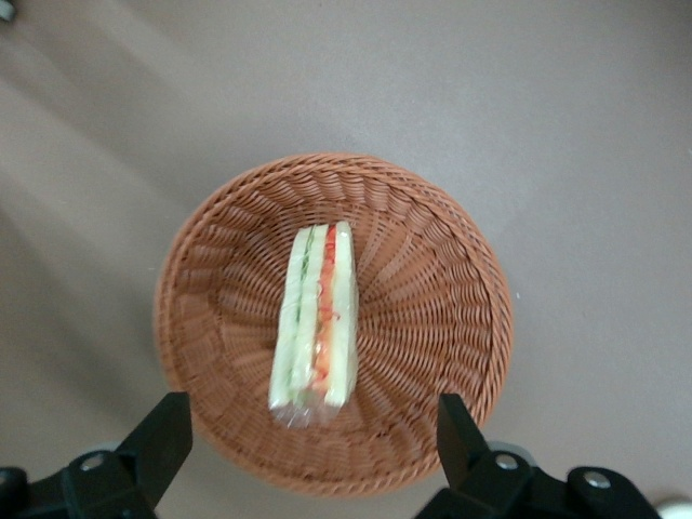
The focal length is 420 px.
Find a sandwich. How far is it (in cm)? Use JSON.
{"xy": [315, 325], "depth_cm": 29.1}
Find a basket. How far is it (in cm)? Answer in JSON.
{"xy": [443, 325], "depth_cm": 37.7}
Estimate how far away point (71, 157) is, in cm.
38.9
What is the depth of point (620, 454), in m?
0.40
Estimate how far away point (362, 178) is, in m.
0.33
